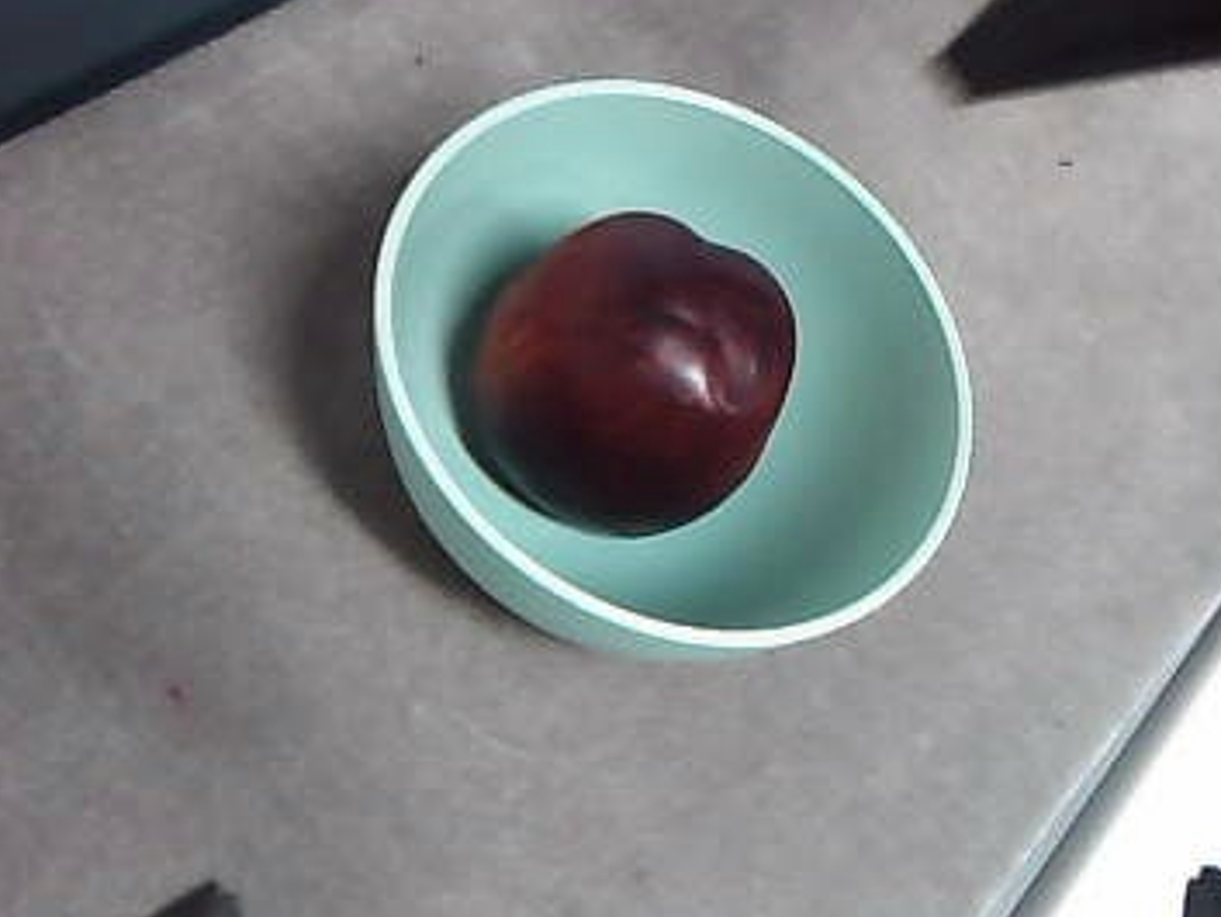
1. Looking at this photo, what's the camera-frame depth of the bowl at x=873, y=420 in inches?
Its depth is about 13.2 inches.
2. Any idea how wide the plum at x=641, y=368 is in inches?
About 2.5 inches.
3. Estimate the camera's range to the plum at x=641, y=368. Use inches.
The plum at x=641, y=368 sits about 11.4 inches away.
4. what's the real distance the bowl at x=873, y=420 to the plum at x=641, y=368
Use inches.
Somewhere around 2.6 inches.
